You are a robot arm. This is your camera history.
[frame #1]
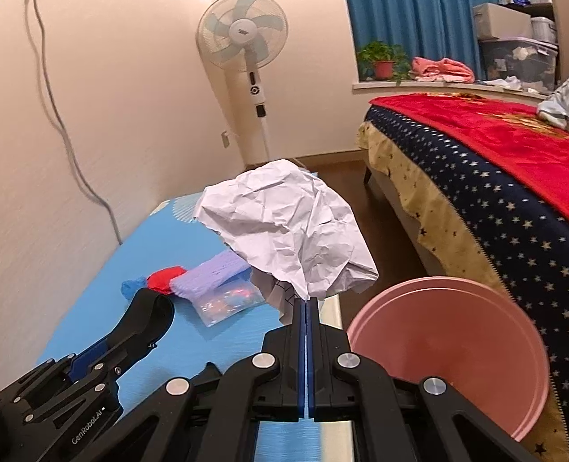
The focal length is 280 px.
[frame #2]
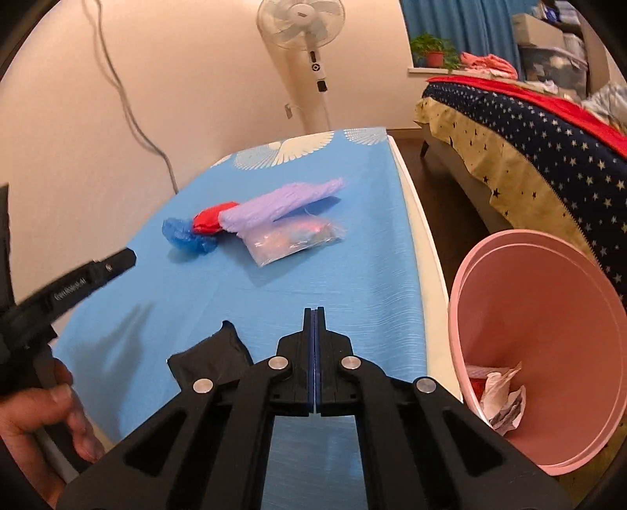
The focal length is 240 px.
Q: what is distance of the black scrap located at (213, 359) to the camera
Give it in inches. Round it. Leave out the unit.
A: 6
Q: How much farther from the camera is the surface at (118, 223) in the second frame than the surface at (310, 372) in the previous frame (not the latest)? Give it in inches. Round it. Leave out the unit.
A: 10
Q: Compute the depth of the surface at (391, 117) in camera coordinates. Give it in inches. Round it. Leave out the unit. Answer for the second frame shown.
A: 52
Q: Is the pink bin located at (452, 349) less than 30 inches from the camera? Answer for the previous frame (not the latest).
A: yes
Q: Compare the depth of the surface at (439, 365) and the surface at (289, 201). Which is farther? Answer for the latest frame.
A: surface at (289, 201)
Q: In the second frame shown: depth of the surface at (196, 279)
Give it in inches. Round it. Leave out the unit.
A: 10
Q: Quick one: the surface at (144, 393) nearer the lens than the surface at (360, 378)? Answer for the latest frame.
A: no
